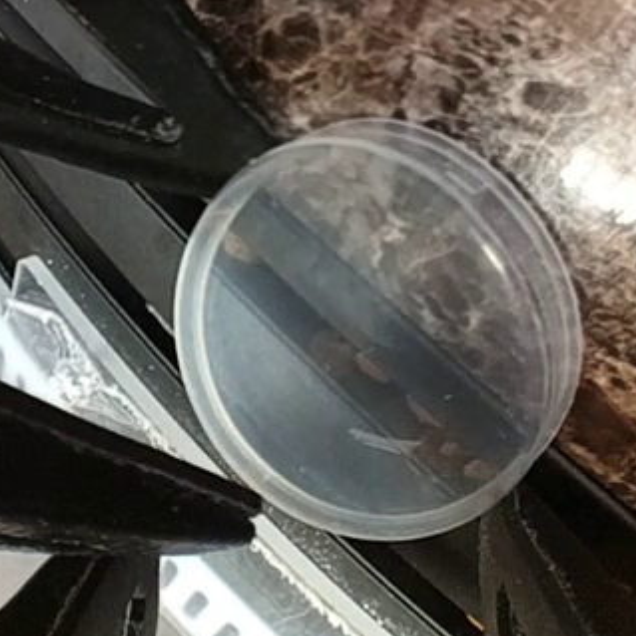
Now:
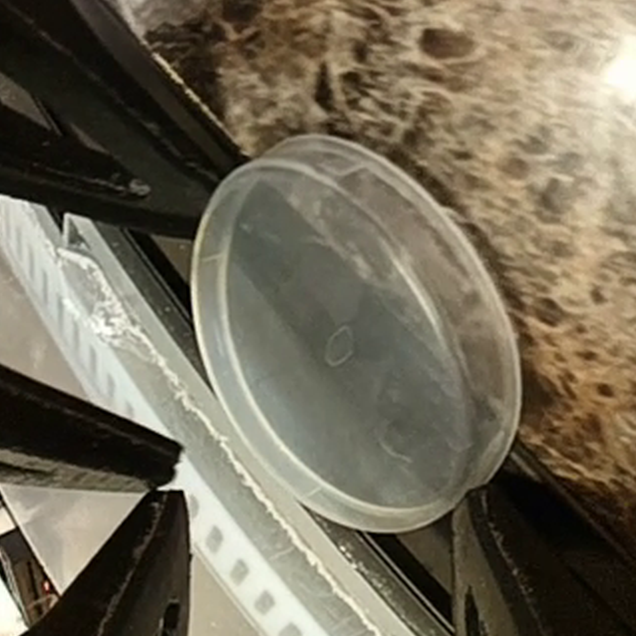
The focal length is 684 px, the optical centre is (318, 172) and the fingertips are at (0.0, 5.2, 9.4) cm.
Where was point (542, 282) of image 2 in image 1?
out of view
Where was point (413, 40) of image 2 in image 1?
[515, 92]
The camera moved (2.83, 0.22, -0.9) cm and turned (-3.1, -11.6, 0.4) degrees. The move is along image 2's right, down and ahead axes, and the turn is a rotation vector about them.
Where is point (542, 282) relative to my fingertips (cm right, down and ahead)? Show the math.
Match in image 1: out of view, so can't triangulate
Depth ~ 7.8 cm
Right of the camera ~ 2.7 cm
Down from the camera ~ 1.3 cm
Offset = (right, down, depth) - fingertips = (2.7, 1.3, 7.8) - (0.0, 5.2, 9.4) = (2.7, -3.9, -1.6) cm
Would the fingertips close on that exact spot? no
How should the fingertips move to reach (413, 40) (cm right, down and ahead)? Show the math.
Match in image 1: (515, 92)
Lens distortion: small
With the camera's turn undone = (515, 92) rotated by (3.1, 11.6, -0.4) degrees = (678, 44)
Shift in x = 678 - 413 = 265 px
Pixels from centre = 678 - 318 = 360 px
Depth = (focal length * move right - pixels from centre * move ahead) / shift = (684 * 2.83 - 360 * (-0.9)) / 265 = (1935.72 - (-324)) / 265 = 2259.72 / 265 = 8.5 cm
Right of the camera = (x - centre x) * depth / focal length = (413 - 318) * 8.5 / 684 = 1.2 cm
Down from the camera = (y - centre y) * depth / focal length = (40 - 172) * 8.5 / 684 = -1.6 cm
Offset = (right, down, depth) - fingertips = (1.2, -1.6, 8.5) - (0.0, 5.2, 9.4) = (1.2, -6.8, -0.9) cm
Would the fingertips close on that exact spot? no
